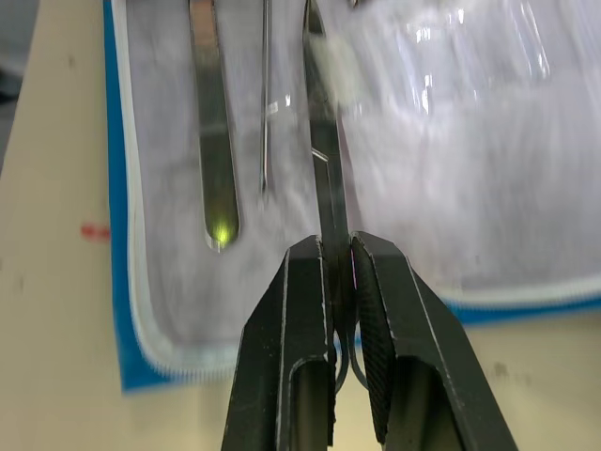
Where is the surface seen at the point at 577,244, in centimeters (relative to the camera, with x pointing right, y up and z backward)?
(9.4, -0.8, -12.4)

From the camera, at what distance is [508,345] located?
12.4 centimetres

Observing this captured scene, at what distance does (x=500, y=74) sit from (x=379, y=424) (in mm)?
129

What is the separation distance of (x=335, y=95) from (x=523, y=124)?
6.9 centimetres

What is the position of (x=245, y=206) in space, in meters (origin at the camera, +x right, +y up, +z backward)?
(-0.018, 0.005, -0.123)

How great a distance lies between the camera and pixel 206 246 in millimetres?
120

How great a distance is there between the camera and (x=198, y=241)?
4.75 inches

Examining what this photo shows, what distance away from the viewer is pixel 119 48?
0.426ft

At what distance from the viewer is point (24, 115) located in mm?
130

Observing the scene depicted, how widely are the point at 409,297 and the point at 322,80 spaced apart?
9.2cm

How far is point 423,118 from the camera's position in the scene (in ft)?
0.43

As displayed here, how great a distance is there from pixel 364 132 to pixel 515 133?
55mm

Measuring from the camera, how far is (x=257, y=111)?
5.12 inches

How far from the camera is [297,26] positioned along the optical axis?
0.450ft

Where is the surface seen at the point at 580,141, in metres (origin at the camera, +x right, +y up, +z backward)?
(0.101, 0.029, -0.131)

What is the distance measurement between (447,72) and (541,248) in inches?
2.78

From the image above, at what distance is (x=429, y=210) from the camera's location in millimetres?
126

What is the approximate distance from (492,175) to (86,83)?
150 millimetres
